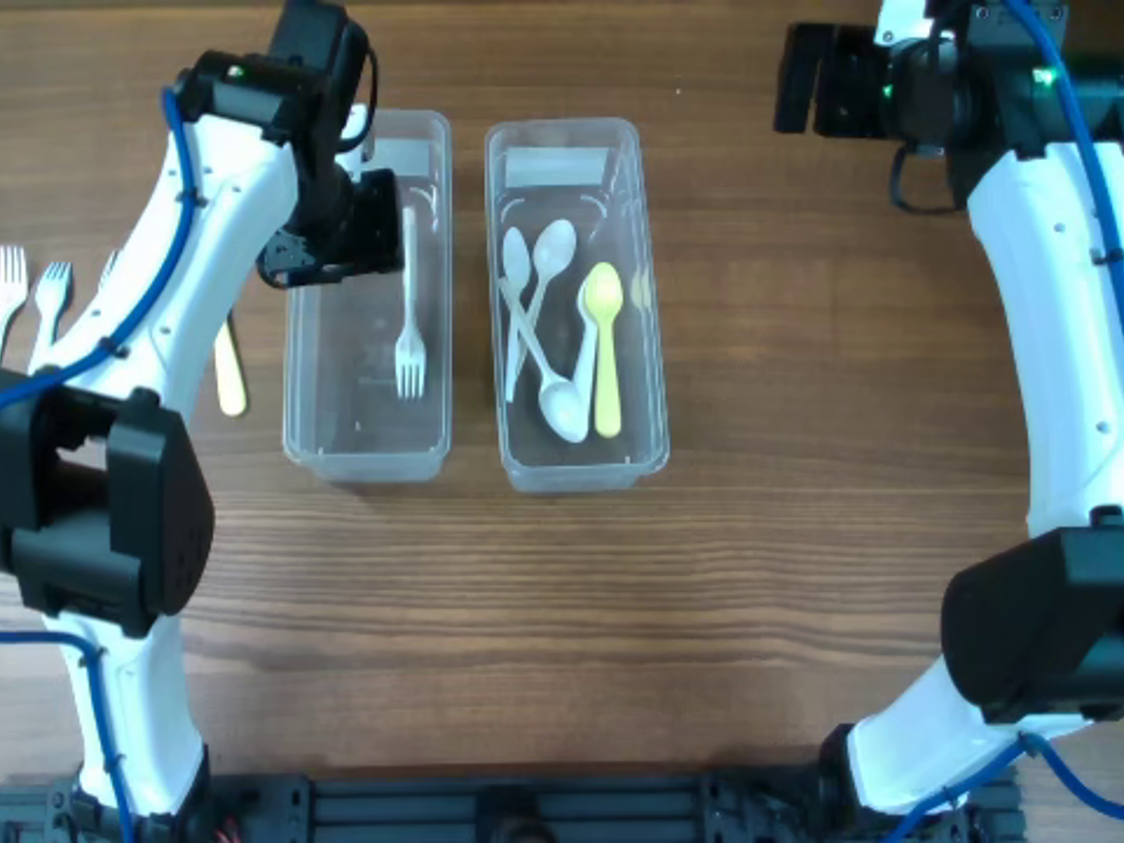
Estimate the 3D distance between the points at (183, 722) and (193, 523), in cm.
20.5
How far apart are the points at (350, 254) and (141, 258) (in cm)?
24.6
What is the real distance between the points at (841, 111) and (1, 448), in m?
0.524
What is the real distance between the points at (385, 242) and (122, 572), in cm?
32.7
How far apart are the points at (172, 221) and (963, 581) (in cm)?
41.9
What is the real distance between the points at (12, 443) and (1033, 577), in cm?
43.9
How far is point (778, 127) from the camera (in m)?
0.698
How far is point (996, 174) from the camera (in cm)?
49.6
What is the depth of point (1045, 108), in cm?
48.8
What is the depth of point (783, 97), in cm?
68.4
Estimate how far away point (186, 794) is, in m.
0.682
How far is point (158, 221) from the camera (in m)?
0.531
